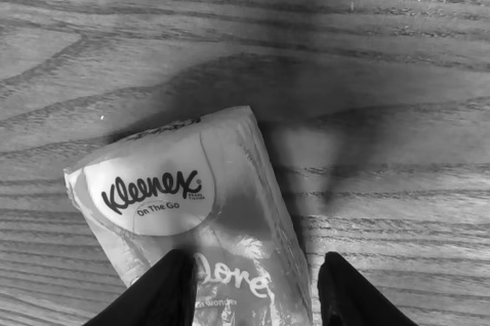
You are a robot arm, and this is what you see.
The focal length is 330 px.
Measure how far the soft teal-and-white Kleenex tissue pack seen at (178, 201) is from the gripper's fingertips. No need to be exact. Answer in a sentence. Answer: Right now, the soft teal-and-white Kleenex tissue pack seen at (178, 201) is 0.03 m from the gripper tips.
